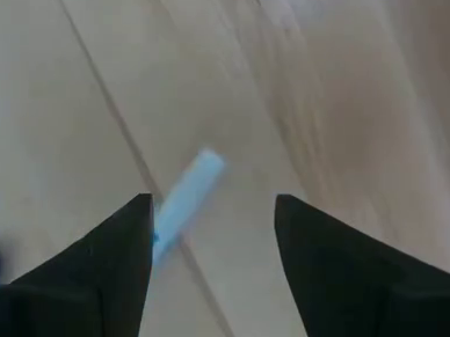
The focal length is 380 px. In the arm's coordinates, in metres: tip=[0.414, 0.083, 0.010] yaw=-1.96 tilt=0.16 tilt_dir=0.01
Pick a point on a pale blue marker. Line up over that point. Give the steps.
Pale blue marker: at (183, 200)
Going straight down, the gripper lands at: (212, 184)
Error right in the image: about -0.009 m
Error up in the image: about -0.006 m
Image right, in the arm's axes = (cos(yaw), sin(yaw)) = (cos(-1.96), sin(-1.96)) = (-0.379, -0.925)
Image up, in the arm's axes = (-sin(yaw), cos(yaw)) = (0.925, -0.379)
Move = error right * image right + error up * image up = -0.009 * (-0.379, -0.925) + (-0.006) * (0.925, -0.379) = (-0.002, 0.011) m
New position = tip + move = (0.414, 0.083) + (-0.002, 0.011) = (0.412, 0.094) m
Length of the move = sqrt((-0.002)^2 + 0.011^2) = 0.011 m
Lined up before the move (within 0.02 m)? 0.011 < 0.02, so yes
